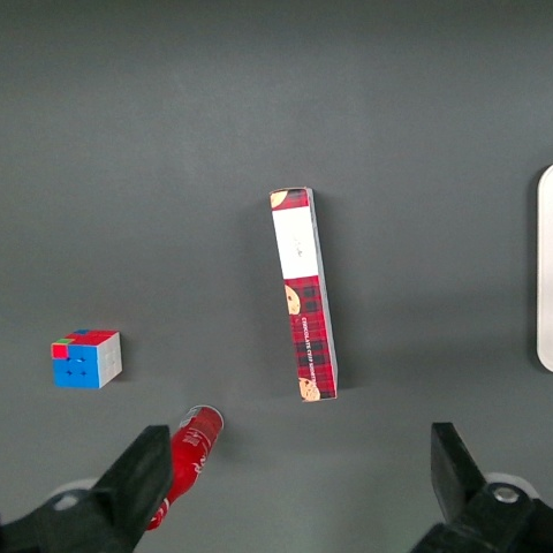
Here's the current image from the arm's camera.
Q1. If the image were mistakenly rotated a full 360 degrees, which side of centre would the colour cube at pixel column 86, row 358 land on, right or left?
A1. left

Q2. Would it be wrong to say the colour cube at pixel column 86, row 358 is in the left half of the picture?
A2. no

